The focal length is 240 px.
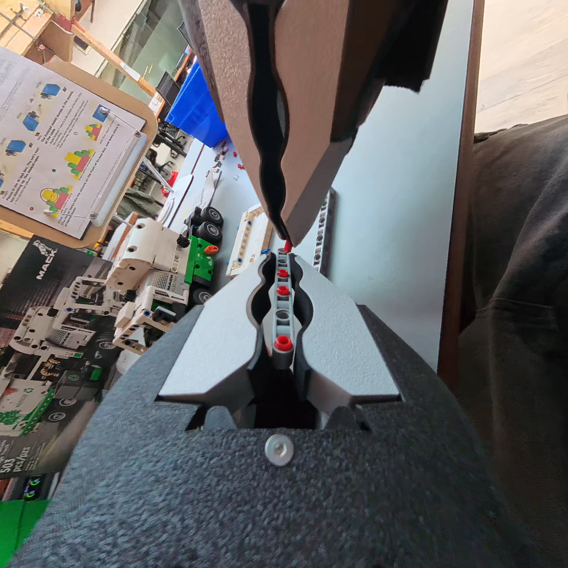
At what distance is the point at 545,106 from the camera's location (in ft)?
2.46

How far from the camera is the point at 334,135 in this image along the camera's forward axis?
0.272 ft

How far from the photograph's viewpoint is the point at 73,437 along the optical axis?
401 millimetres

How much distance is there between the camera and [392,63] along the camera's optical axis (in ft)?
0.28

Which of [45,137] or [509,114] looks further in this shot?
[509,114]

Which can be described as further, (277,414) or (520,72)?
(520,72)

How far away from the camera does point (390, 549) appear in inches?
1.50

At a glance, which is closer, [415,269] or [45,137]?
[415,269]

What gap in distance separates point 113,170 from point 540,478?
0.71m

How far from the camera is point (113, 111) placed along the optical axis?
0.49 meters

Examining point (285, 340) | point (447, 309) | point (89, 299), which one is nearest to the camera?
point (285, 340)

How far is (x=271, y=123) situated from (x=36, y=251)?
493 mm

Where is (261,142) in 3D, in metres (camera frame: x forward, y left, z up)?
(0.107, 0.010, 0.064)

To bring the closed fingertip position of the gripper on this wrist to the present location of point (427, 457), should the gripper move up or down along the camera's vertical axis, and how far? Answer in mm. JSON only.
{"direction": "down", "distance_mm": 52}

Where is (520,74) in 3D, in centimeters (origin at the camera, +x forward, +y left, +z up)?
(84.4, -83.8, 74.0)

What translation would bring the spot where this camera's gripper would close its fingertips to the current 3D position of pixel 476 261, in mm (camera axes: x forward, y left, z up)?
(109, -212, 10)

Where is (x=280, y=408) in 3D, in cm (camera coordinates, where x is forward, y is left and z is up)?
(12.8, 0.2, -6.7)

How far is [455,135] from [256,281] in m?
0.15

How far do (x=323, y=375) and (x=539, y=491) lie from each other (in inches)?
8.18

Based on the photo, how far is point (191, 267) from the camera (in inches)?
10.26

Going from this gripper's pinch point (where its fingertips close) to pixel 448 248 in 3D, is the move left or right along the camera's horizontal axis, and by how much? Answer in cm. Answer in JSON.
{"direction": "right", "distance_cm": 8.4}

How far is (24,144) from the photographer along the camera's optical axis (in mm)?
464

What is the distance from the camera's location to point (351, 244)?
0.17m

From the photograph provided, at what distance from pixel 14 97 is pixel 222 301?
722 millimetres

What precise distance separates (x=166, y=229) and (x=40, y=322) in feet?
1.05

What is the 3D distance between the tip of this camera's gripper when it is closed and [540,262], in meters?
0.22

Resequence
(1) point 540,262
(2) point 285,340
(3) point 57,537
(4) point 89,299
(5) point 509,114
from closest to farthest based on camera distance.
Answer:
(3) point 57,537 < (2) point 285,340 < (1) point 540,262 < (4) point 89,299 < (5) point 509,114
